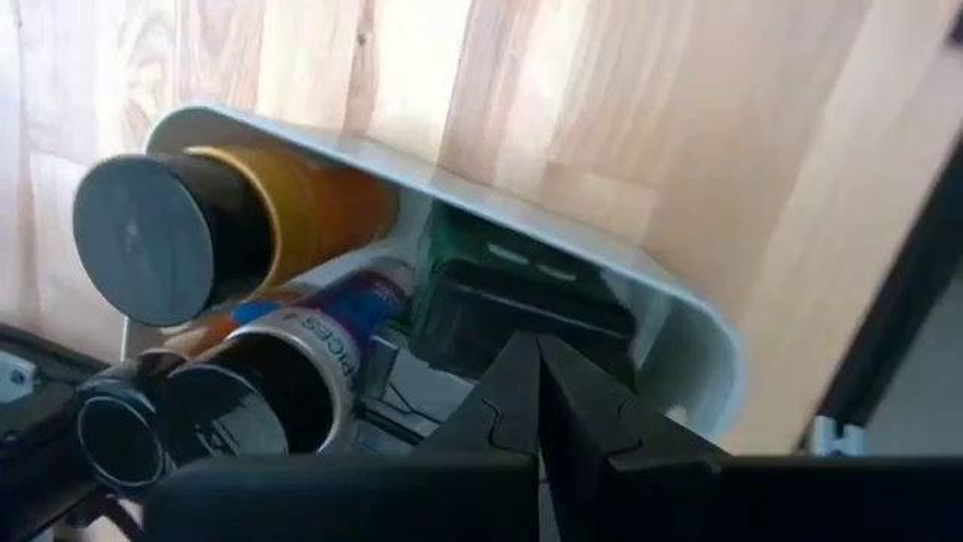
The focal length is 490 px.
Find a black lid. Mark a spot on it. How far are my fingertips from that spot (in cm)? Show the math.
Where the fingertips would meet: at (530, 360), depth ≈ 11.0 cm
Black lid: at (142, 234), depth ≈ 12.0 cm
Ahead = object depth - fingertip depth = 12.0 - 11.0 = 1.0 cm
Right of the fingertips ≈ -9.5 cm
Down from the fingertips ≈ -2.9 cm
Distance = √(ahead² + right² + down²) = √(1.0² + (-9.5)² + (-2.9)²) = 10.0 cm
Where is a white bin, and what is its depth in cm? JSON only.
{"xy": [215, 125], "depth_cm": 15.0}
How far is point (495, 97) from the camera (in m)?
0.20
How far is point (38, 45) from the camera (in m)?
0.25
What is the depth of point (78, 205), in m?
0.12
